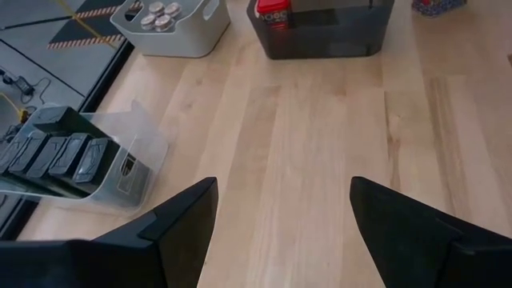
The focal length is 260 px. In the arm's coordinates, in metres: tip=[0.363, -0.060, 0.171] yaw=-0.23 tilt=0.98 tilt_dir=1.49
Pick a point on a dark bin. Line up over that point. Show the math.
Dark bin: pixel (337, 27)
Spot straight below the gripper: (309, 269)
Offset right in the image ≈ 0.074 m
Offset up in the image ≈ 0.292 m
Image right, in the arm's axes = (cos(yaw), sin(yaw)) = (cos(-0.23), sin(-0.23)) = (0.974, -0.228)
Image up, in the arm's axes = (-sin(yaw), cos(yaw)) = (0.228, 0.974)
Move = offset right * image right + offset up * image up = 0.074 * (0.974, -0.228) + 0.292 * (0.228, 0.974) = (0.139, 0.268) m
Target = tip + move = (0.363, -0.060) + (0.139, 0.268) = (0.502, 0.208) m
Length of the move = sqrt(0.139^2 + 0.268^2) = 0.302 m
Lined up before moving (within 0.02 m)? 0.302 >= 0.02, so no
